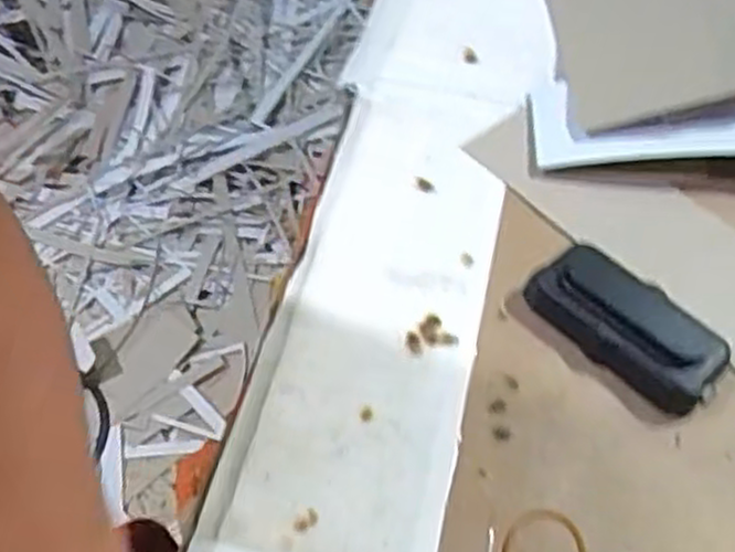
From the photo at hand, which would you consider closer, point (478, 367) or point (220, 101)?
point (478, 367)

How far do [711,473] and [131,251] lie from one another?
1109 mm

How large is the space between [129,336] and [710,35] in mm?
960

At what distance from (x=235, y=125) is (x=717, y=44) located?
40.43 inches

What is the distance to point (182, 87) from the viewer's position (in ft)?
4.97

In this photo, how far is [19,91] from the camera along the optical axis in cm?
143.8

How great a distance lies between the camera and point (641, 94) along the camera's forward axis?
1.787 feet

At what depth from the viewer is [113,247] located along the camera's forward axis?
1365 millimetres

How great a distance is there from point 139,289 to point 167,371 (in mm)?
162

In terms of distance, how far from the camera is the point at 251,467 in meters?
0.40

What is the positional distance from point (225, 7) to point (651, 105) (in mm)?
1164

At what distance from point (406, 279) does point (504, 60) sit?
0.20m

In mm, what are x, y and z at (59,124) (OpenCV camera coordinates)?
(-532, -259, 1442)

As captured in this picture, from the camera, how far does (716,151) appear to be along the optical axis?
1.674 ft

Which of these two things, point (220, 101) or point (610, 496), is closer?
point (610, 496)

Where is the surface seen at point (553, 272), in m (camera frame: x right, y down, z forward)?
(0.101, -0.001, 0.461)

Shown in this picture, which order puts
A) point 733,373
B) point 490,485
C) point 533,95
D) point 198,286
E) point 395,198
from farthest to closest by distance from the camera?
point 198,286, point 533,95, point 395,198, point 733,373, point 490,485

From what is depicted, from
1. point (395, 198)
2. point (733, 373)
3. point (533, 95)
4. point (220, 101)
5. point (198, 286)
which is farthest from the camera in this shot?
point (220, 101)

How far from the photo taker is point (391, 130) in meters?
0.55

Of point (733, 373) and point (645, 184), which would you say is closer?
point (733, 373)

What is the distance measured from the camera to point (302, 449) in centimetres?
41.0

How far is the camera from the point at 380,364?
44.1cm

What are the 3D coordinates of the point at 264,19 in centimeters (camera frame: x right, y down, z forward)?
(-18.6, -45.6, 152.9)
